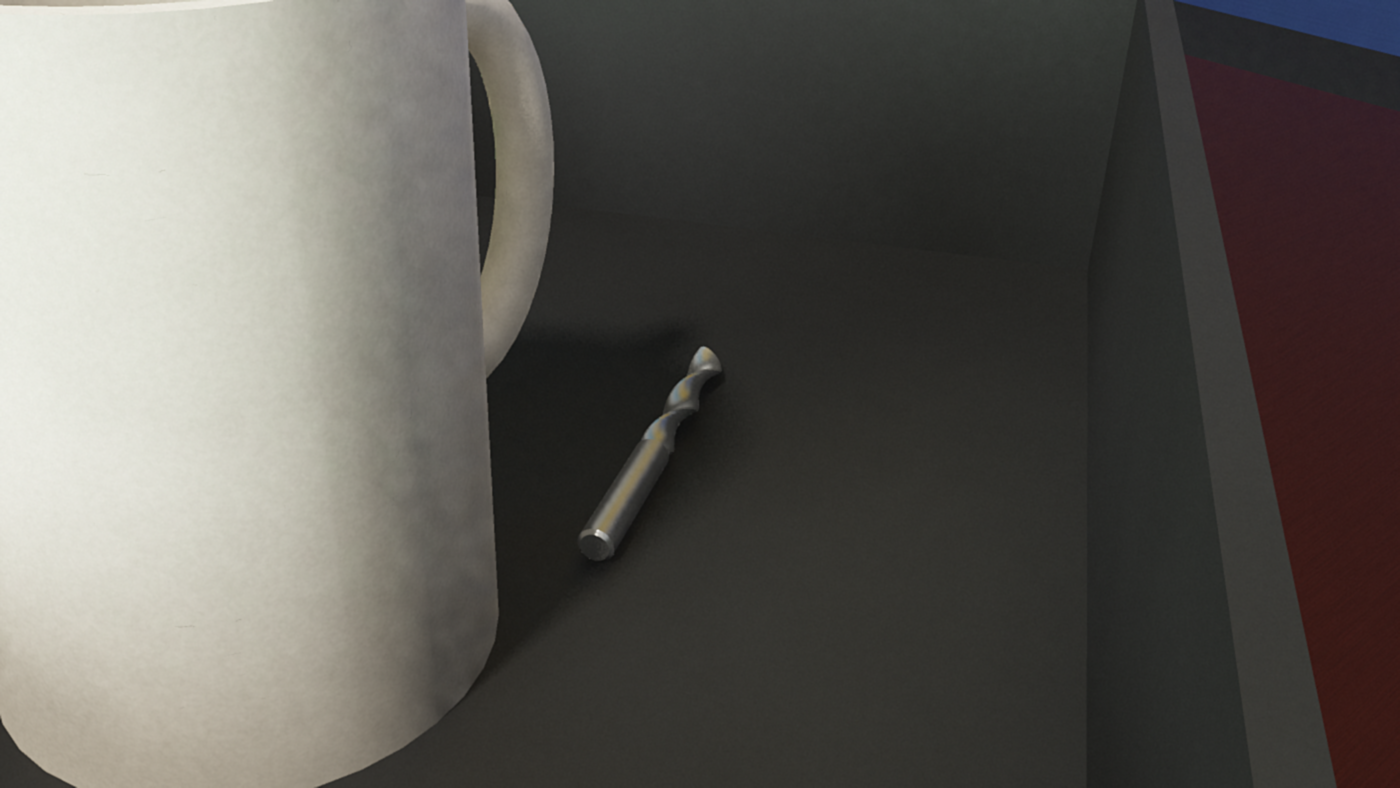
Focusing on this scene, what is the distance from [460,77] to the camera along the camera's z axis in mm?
175

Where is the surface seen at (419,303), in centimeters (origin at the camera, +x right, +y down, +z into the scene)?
(-3.5, -1.1, 17.4)

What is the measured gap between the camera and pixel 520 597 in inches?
9.07

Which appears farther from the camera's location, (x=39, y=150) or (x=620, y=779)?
(x=620, y=779)

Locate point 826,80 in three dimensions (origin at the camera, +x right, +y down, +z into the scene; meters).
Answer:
(0.031, -0.076, 0.342)

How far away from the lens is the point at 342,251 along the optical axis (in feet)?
0.528

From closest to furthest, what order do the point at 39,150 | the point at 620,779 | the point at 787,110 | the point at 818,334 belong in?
the point at 39,150
the point at 620,779
the point at 818,334
the point at 787,110

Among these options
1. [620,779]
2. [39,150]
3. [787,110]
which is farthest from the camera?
[787,110]

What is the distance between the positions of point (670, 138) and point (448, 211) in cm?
18.9

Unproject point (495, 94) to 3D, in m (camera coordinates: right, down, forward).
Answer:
(-0.034, -0.050, 0.233)

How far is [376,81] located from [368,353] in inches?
1.29

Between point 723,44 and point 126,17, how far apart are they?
220 mm

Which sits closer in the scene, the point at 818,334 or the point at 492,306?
the point at 492,306

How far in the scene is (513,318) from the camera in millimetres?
248

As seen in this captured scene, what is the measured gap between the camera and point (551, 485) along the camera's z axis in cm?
25.9

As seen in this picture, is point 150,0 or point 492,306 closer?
point 150,0

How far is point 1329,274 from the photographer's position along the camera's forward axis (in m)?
0.358

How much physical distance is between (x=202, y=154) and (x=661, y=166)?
222mm

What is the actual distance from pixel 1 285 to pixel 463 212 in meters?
0.055

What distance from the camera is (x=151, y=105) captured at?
0.143 metres

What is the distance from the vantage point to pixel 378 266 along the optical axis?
0.544ft

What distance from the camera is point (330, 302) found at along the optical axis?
0.533 ft

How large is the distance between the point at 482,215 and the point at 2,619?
20.4 centimetres
